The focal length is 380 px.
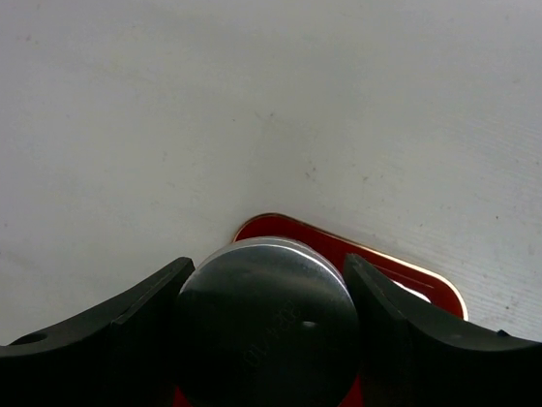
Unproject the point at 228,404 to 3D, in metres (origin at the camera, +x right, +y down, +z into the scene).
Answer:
(-0.012, 0.055, 0.102)

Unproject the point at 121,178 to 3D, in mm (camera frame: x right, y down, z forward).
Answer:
(-124, -20, 319)

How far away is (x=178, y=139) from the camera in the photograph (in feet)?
1.057

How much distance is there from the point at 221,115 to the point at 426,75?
0.173m

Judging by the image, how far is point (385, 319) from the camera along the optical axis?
0.290 feet

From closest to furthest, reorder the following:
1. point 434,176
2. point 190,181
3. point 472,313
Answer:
point 472,313 < point 434,176 < point 190,181

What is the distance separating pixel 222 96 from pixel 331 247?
0.159 metres

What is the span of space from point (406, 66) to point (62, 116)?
0.300m

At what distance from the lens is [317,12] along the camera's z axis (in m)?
0.338

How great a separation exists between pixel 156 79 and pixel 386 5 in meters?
0.212

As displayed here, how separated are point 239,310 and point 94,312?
0.036 metres

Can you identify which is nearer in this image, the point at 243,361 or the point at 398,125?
the point at 243,361

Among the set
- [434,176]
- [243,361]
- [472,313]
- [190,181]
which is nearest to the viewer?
[243,361]

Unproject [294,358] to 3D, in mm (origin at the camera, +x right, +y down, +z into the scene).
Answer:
(6, 42, 101)

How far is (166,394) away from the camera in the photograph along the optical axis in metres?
0.113

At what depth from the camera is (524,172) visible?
28.1cm

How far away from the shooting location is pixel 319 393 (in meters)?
0.101

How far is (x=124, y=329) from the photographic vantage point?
0.085 metres

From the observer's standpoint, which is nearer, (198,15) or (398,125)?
(398,125)

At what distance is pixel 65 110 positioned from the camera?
0.343 m

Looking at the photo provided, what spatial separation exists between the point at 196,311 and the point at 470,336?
0.069 meters

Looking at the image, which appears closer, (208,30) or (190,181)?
(190,181)

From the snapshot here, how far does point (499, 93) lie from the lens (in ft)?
0.982
